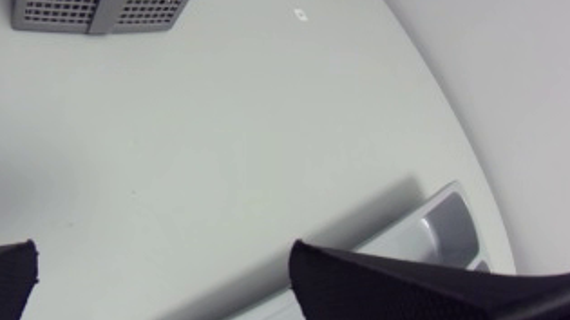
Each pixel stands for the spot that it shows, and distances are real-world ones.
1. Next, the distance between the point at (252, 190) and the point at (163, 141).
82mm
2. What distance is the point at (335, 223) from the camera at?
377mm
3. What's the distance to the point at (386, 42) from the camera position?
602mm
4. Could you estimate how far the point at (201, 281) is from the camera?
275mm
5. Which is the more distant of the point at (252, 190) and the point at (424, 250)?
The point at (424, 250)
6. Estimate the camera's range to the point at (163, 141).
302mm
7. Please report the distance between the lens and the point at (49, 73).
264mm
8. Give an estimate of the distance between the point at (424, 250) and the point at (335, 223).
141mm
